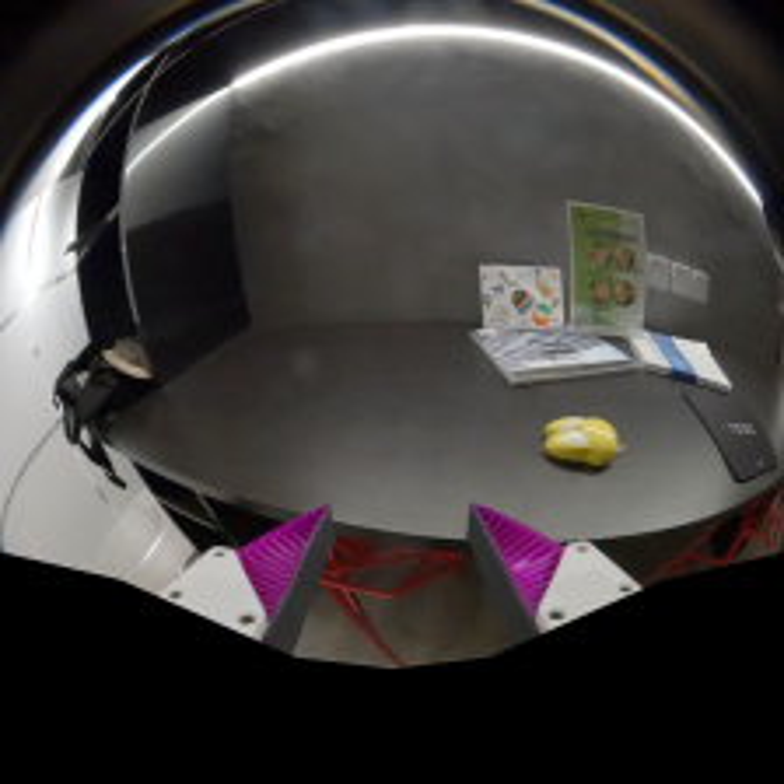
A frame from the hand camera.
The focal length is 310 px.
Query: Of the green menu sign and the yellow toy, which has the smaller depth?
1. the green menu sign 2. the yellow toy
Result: 2
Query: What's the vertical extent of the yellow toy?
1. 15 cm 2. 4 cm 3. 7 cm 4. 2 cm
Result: 2
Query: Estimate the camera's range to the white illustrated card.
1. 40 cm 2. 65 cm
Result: 2
